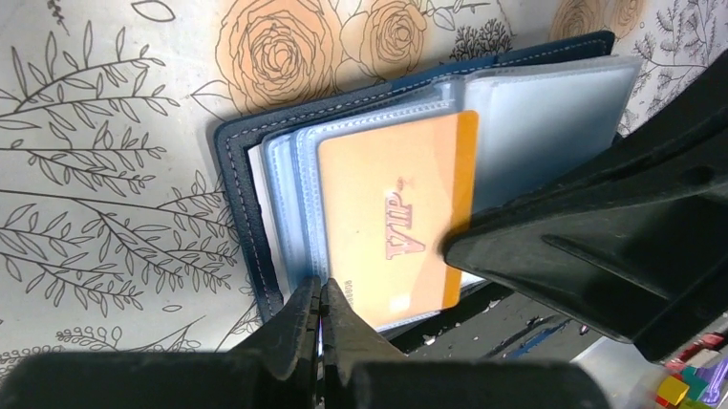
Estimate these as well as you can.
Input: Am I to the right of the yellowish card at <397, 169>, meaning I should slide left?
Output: no
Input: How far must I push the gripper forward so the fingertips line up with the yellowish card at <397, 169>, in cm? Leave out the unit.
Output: 2
